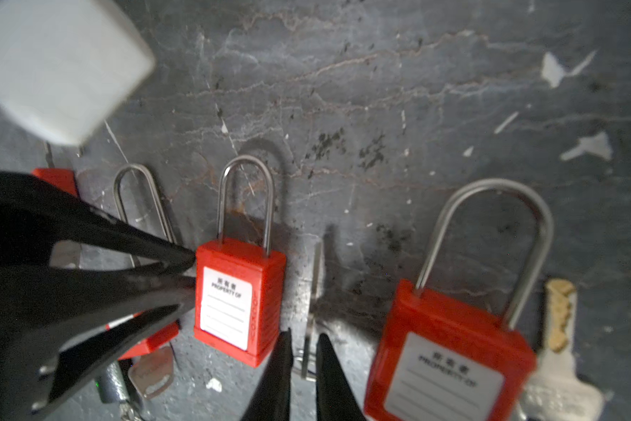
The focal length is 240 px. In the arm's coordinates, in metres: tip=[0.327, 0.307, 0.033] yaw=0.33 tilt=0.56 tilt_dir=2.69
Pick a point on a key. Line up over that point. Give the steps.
Key: at (558, 397)
Going straight down, the gripper lands at: (319, 316)
Offset right in the picture ≈ 0.085 m
Offset up in the picture ≈ -0.008 m
Picture right, in the arm's axes = (cos(yaw), sin(yaw)) = (cos(0.33), sin(0.33)) = (0.946, 0.324)
Picture up, in the arm's axes = (-sin(yaw), cos(yaw)) = (-0.324, 0.946)
Move = offset right * picture right + offset up * picture up = 0.085 * (0.946, 0.324) + (-0.008) * (-0.324, 0.946) = (0.083, 0.020) m
New position = tip + move = (0.327, 0.307) + (0.083, 0.020) = (0.410, 0.327) m
Length of the move = sqrt(0.083^2 + 0.020^2) = 0.085 m
Lined up before moving (within 0.02 m)? 0.085 >= 0.02, so no
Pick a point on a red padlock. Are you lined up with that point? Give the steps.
Red padlock: at (241, 271)
Going straight down, the gripper lands at: (319, 316)
Offset right in the picture ≈ -0.028 m
Offset up in the picture ≈ 0.024 m
Picture right, in the arm's axes = (cos(yaw), sin(yaw)) = (cos(0.33), sin(0.33)) = (0.946, 0.324)
Picture up, in the arm's axes = (-sin(yaw), cos(yaw)) = (-0.324, 0.946)
Move = offset right * picture right + offset up * picture up = -0.028 * (0.946, 0.324) + 0.024 * (-0.324, 0.946) = (-0.034, 0.014) m
New position = tip + move = (0.327, 0.307) + (-0.034, 0.014) = (0.293, 0.321) m
Length of the move = sqrt((-0.034)^2 + 0.014^2) = 0.037 m
Lined up (within 0.02 m)? 0.037 >= 0.02, so no
